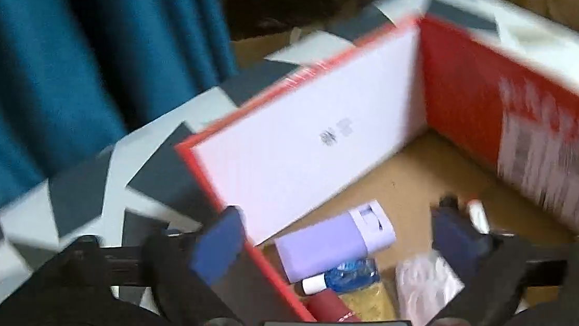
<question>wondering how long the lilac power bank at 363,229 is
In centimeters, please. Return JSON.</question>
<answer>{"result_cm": 8.4}</answer>
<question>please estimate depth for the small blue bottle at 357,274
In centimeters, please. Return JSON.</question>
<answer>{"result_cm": 25.9}</answer>
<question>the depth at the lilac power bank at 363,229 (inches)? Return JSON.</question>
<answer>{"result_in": 10.9}</answer>
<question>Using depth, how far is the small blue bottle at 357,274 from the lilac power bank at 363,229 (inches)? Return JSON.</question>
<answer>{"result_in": 1.3}</answer>
